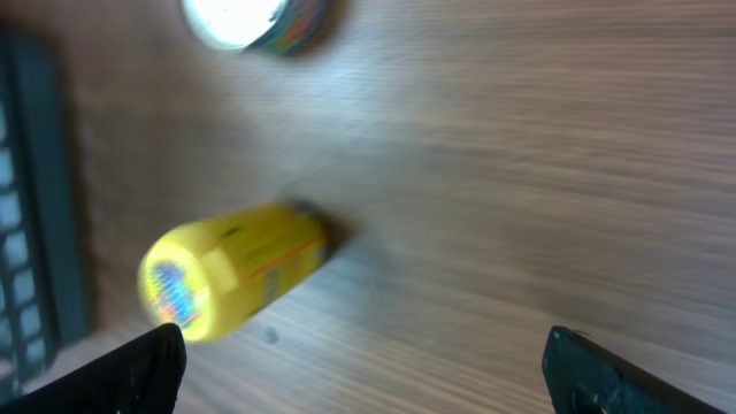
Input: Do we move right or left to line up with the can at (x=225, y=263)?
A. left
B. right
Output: A
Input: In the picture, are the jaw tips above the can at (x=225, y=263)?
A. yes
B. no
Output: B
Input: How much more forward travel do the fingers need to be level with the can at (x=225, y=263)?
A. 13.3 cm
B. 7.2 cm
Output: B
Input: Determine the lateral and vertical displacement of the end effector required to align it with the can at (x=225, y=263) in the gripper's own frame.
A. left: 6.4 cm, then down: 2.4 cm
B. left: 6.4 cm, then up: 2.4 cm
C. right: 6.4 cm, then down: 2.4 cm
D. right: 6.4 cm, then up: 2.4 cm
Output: A
